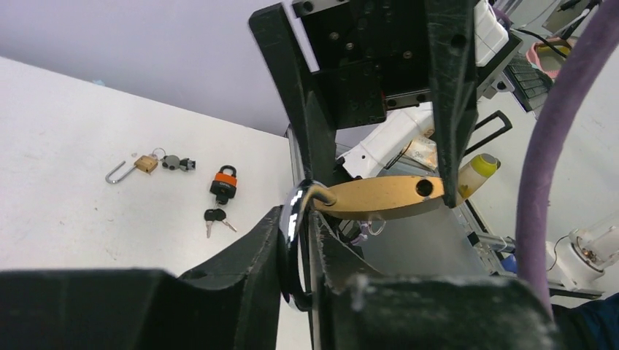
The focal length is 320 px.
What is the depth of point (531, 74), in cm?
72.9
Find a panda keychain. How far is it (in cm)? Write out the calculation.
Pixel: (173, 163)
Edge pixels: (162, 161), (195, 165)
Span in the image = √((195 − 162)² + (165 − 161)²) = 33 px
Real span ≈ 5.8 cm
Depth = focal length × real span ÷ span in the image = 320 × 5.8 ÷ 33 = 56.2 cm
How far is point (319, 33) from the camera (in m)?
0.199
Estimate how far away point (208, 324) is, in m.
0.050
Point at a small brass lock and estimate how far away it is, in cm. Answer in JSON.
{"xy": [147, 163], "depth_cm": 55.6}
